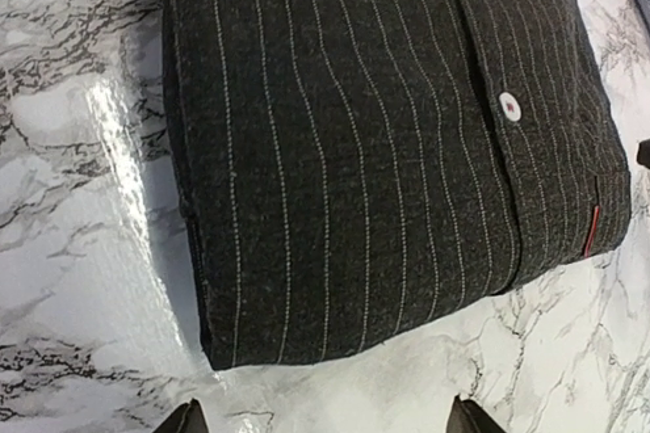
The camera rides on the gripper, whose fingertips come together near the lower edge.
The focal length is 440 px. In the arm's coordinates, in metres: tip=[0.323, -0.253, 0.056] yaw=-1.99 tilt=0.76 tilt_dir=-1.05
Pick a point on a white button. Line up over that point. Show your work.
White button: pixel (508, 103)
Going straight down, the gripper lands at: (253, 380)
Error right in the picture: about 0.078 m
Error up in the picture: about 0.094 m
Picture right, in the arm's axes = (cos(yaw), sin(yaw)) = (cos(-1.99), sin(-1.99)) = (-0.407, -0.913)
Picture up, in the arm's axes = (-sin(yaw), cos(yaw)) = (0.913, -0.407)
Move = error right * picture right + error up * picture up = 0.078 * (-0.407, -0.913) + 0.094 * (0.913, -0.407) = (0.054, -0.109) m
New position = tip + move = (0.323, -0.253) + (0.054, -0.109) = (0.377, -0.362) m
Length of the move = sqrt(0.054^2 + (-0.109)^2) = 0.122 m
Already lined up (within 0.02 m)? 0.122 >= 0.02, so no
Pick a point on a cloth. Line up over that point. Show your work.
Cloth: pixel (398, 148)
Going straight down, the gripper lands at: (253, 380)
Error right in the picture: about 0.025 m
Error up in the picture: about 0.069 m
Picture right, in the arm's axes = (cos(yaw), sin(yaw)) = (cos(-1.99), sin(-1.99)) = (-0.407, -0.913)
Picture up, in the arm's axes = (-sin(yaw), cos(yaw)) = (0.913, -0.407)
Move = error right * picture right + error up * picture up = 0.025 * (-0.407, -0.913) + 0.069 * (0.913, -0.407) = (0.053, -0.051) m
New position = tip + move = (0.323, -0.253) + (0.053, -0.051) = (0.376, -0.304) m
Length of the move = sqrt(0.053^2 + (-0.051)^2) = 0.074 m
Already lined up (within 0.02 m)? 0.074 >= 0.02, so no
